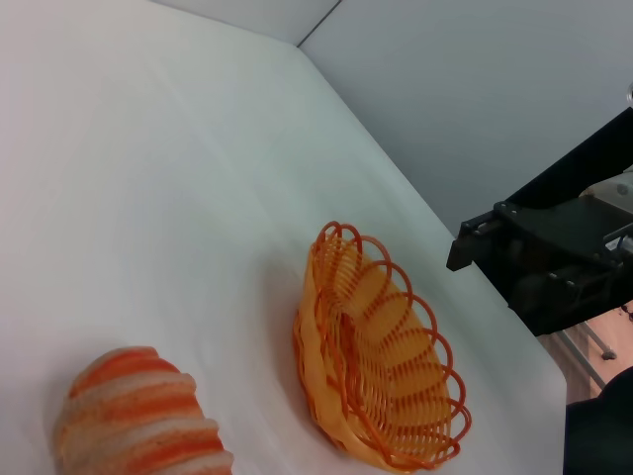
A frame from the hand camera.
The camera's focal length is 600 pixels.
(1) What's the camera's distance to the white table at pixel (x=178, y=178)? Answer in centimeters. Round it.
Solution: Roughly 41 centimeters.
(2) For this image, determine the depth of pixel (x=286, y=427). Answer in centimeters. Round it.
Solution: 33 centimeters from the camera.
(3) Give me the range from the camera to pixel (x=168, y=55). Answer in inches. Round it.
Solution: I'd estimate 21 inches.
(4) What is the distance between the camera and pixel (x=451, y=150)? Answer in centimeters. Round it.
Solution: Depth: 84 centimeters.
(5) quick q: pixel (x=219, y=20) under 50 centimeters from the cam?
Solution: nope
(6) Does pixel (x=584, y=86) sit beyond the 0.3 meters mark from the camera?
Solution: yep
